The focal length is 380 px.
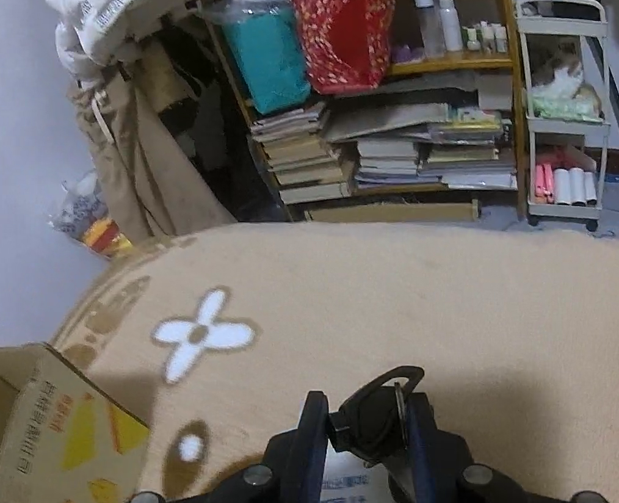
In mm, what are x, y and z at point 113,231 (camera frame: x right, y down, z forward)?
(-595, -80, 1035)

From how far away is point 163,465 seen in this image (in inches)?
8.36

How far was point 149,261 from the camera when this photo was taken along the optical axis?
0.466 metres

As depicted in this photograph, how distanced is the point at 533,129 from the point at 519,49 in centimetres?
18.4

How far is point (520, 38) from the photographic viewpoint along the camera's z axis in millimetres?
591

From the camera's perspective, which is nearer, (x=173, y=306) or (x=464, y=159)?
(x=173, y=306)

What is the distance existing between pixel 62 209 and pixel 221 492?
118.7 cm

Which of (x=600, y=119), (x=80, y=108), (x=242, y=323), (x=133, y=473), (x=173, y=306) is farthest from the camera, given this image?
(x=80, y=108)

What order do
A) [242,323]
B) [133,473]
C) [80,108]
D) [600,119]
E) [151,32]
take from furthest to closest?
1. [80,108]
2. [151,32]
3. [600,119]
4. [242,323]
5. [133,473]

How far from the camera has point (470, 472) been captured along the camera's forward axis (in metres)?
0.064

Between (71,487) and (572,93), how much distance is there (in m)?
0.986

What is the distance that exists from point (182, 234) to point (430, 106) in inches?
30.77

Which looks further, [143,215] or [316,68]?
[143,215]

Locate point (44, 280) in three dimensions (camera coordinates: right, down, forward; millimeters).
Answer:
(-853, 53, 984)

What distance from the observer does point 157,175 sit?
1.003m

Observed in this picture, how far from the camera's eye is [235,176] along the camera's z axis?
3.814 feet

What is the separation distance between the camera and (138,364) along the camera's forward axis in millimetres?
299

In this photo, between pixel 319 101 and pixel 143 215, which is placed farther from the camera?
pixel 143 215

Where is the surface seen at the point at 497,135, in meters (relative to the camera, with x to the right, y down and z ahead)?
(0.431, -0.290, 0.786)

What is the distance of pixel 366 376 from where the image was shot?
0.718 feet

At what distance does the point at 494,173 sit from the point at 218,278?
2.538 ft

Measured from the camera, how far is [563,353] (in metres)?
0.181

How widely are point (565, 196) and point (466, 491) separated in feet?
3.071
